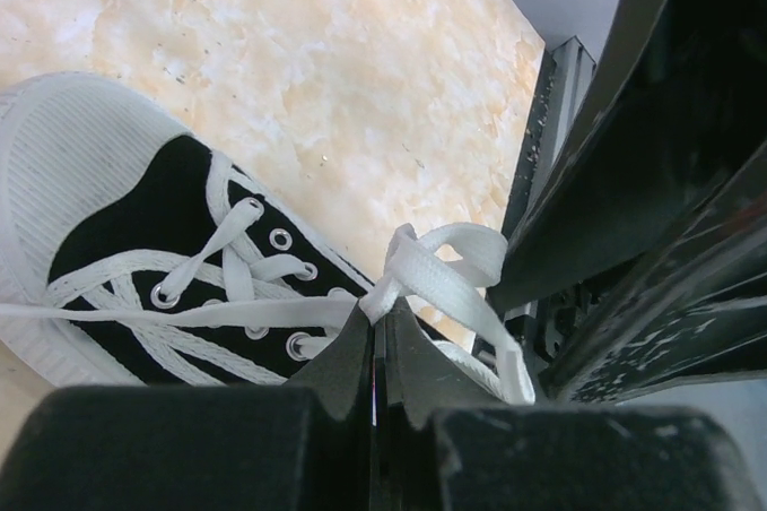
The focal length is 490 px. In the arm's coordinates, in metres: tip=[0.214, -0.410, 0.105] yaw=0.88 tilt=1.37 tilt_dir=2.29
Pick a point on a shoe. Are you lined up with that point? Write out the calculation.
Shoe: at (144, 271)
Going straight down, the gripper lands at: (383, 306)
Error right in the image ≈ -0.061 m
Error up in the image ≈ 0.011 m
Image right, in the arm's axes = (cos(yaw), sin(yaw)) = (cos(0.88), sin(0.88)) = (0.637, 0.771)
Image up, in the arm's axes = (-sin(yaw), cos(yaw)) = (-0.771, 0.637)
Move = error right * image right + error up * image up = -0.061 * (0.637, 0.771) + 0.011 * (-0.771, 0.637) = (-0.047, -0.040) m
Target = tip + move = (0.214, -0.410) + (-0.047, -0.040) = (0.167, -0.450) m
Length of the move = sqrt((-0.047)^2 + (-0.040)^2) = 0.062 m
Lined up (within 0.02 m)? 0.062 >= 0.02, so no
